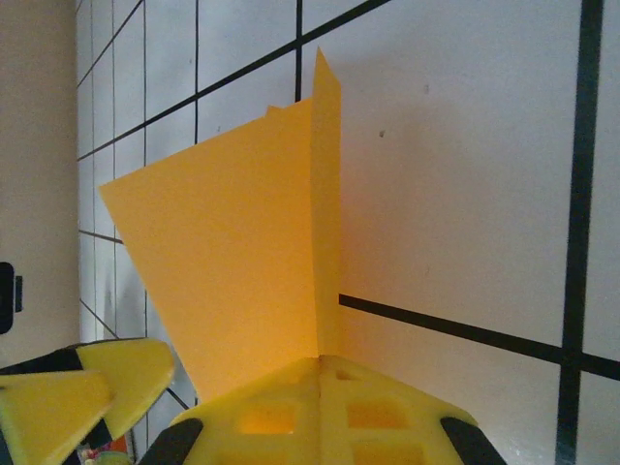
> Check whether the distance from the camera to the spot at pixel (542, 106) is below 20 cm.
yes
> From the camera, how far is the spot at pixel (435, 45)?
Estimated at 10.7 cm.
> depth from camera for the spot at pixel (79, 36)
The depth is 51.1 cm.
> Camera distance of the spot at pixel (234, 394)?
Around 7.2 cm.
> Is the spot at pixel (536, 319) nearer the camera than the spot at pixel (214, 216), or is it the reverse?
The spot at pixel (536, 319) is nearer the lens.
